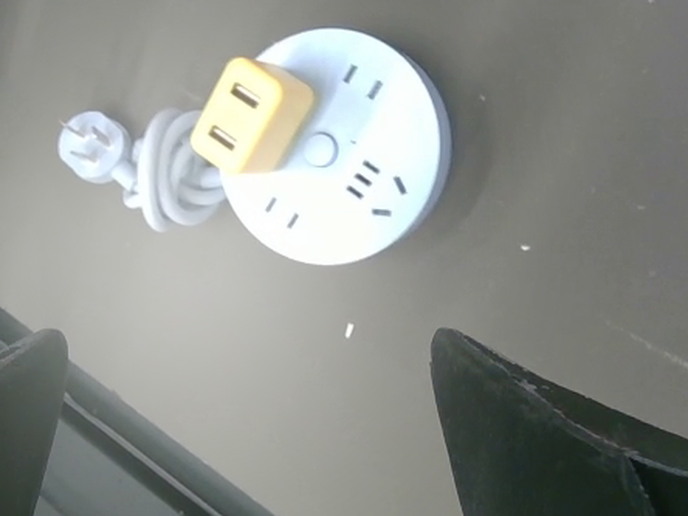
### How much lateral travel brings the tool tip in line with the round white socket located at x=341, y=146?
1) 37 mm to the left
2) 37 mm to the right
2)

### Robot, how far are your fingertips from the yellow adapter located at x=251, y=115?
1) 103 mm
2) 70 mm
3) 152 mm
1)

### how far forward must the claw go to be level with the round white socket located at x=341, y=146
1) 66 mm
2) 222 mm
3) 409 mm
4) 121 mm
4)

